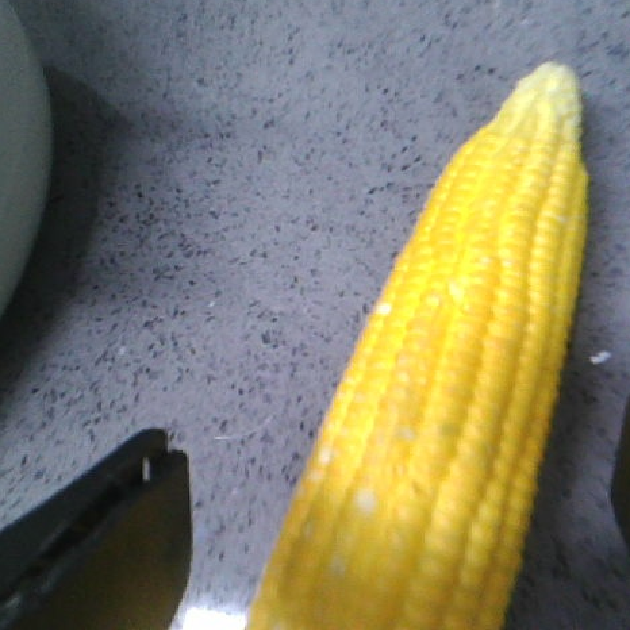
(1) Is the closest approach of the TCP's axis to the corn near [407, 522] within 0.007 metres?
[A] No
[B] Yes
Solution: [A]
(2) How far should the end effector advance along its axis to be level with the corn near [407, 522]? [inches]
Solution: 0.3 inches.
